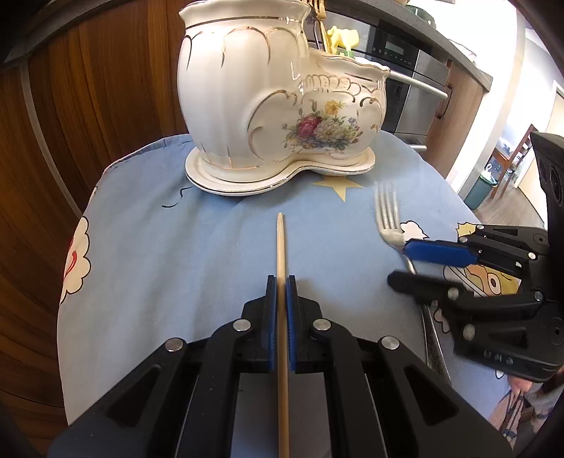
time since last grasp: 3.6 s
Question: Depth of the surface at <179, 252> from the viewer?
Answer: 133 mm

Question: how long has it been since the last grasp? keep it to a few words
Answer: 3.6 s

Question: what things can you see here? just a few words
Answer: wooden stick, fork, ceramic holder, blue cloth

Question: hey which is further back, the surface at <175, 203> or the surface at <276, 105>
Answer: the surface at <175, 203>

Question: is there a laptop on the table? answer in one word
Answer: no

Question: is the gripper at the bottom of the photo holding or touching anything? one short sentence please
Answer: it looks like the thin wooden stick is between its fingers, but i can't tell if it's gripping it.

Question: By how much does the camera's distance to the wooden chopstick near <281, 246> exceed its distance to the ceramic utensil holder near <267, 105>?
Answer: 37 mm

